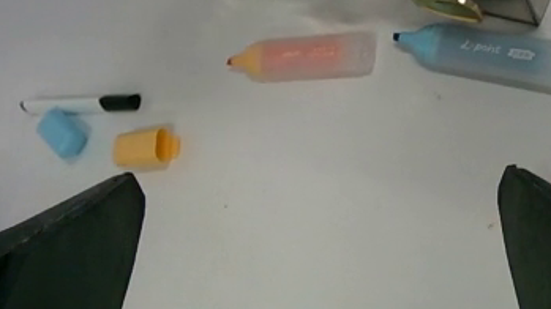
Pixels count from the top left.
Question: Suppose the blue marker at pixel (x=529, y=62) and the blue cap at pixel (x=62, y=131) traded spots. Would the blue marker at pixel (x=529, y=62) then be nearer the camera than the blue cap at pixel (x=62, y=131)?
Answer: no

Question: Which should a helper touch first if told to work through the objects from left to right in this photo, the blue marker at pixel (x=529, y=62) or the orange marker at pixel (x=346, y=54)?
Answer: the orange marker

Question: Suppose wrapping paper unrolled sideways across the frame reached the blue marker at pixel (x=529, y=62) first and the orange marker at pixel (x=346, y=54) second. Which edge, left or right, did it start at?
Answer: right

Question: Suppose you tipped the photo onto its side so its top edge faced right. Which of the blue cap at pixel (x=62, y=131) or the blue marker at pixel (x=529, y=62) would sit nearer the left edge?
Answer: the blue cap

